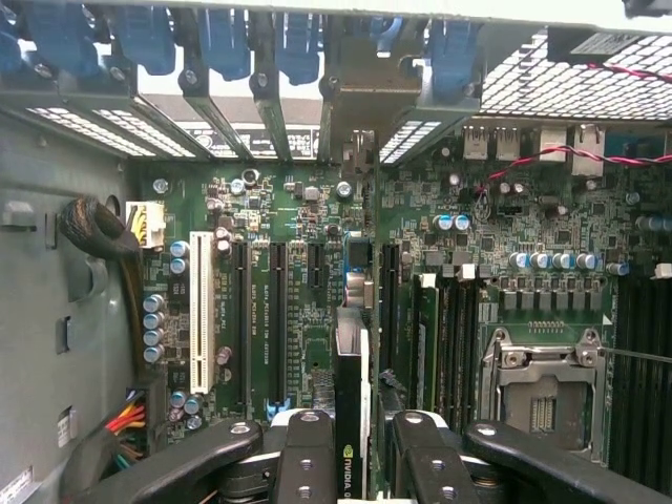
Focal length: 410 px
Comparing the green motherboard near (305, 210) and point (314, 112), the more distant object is the green motherboard near (305, 210).
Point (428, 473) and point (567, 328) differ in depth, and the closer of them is point (428, 473).
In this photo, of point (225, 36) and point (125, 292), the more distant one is point (125, 292).
